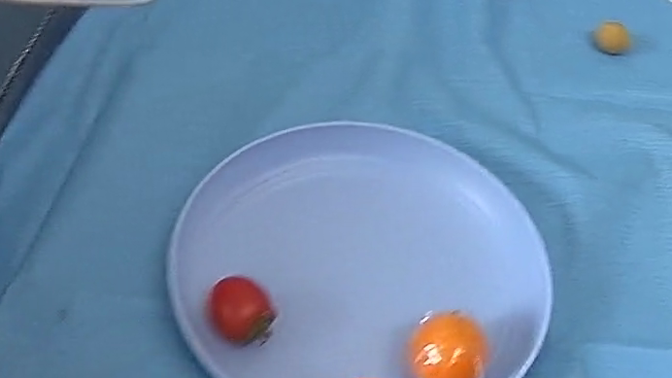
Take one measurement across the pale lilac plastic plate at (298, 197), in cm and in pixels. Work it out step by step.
Real size ≈ 19.9 cm
Edges: (165, 267), (549, 260)
Size in pixels = sqrt((549 - 165)^2 + (267 - 260)^2) = 384 px
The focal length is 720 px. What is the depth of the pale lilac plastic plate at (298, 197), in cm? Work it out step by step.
Distance from the camera = focal length * real size / size in pixels = 720 * 19.9 / 384 = 37.3 cm
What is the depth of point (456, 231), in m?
0.40
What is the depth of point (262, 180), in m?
0.40
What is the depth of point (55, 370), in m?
0.33
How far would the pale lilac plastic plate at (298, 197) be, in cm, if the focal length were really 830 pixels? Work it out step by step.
Distance from the camera = focal length * real size / size in pixels = 830 * 19.9 / 384 = 43.0 cm
